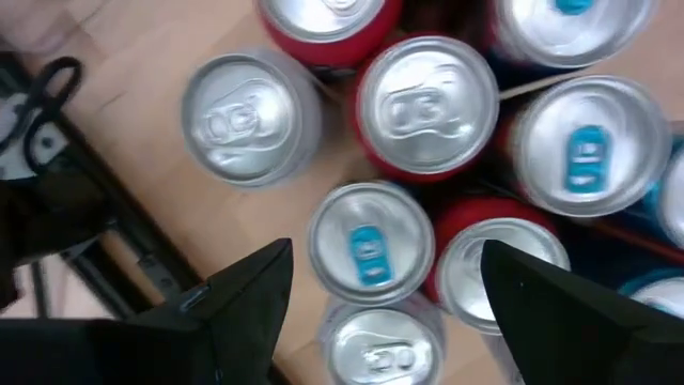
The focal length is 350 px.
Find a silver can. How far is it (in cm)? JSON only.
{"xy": [590, 135], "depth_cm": 12.9}
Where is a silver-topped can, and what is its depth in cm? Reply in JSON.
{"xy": [425, 99], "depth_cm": 14.1}
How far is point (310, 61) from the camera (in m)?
0.154
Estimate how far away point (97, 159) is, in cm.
27.9
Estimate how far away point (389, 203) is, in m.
0.142
